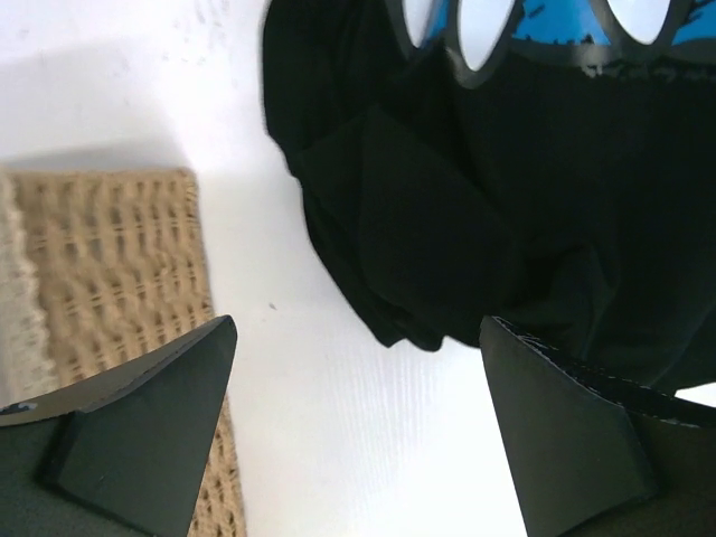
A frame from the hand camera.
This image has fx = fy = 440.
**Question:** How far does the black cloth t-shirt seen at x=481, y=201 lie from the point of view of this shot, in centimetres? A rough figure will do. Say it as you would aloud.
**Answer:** Nineteen centimetres

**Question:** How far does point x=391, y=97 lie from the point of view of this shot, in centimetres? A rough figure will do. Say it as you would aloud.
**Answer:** Twenty-one centimetres

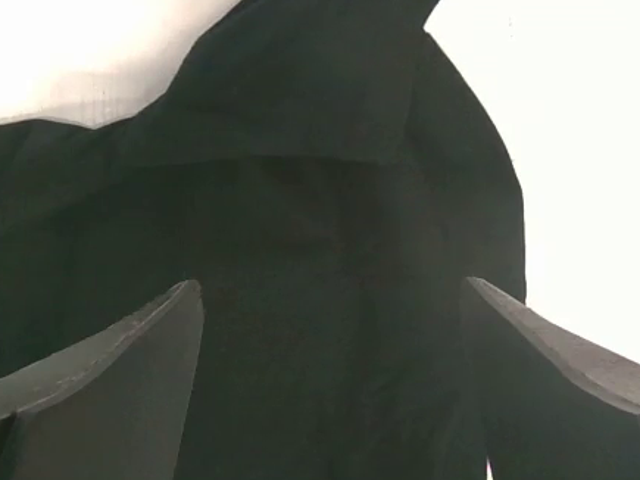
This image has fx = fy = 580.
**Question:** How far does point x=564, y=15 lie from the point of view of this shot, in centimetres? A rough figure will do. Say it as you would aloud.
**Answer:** Twenty-nine centimetres

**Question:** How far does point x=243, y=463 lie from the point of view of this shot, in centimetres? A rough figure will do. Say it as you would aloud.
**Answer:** Thirty-one centimetres

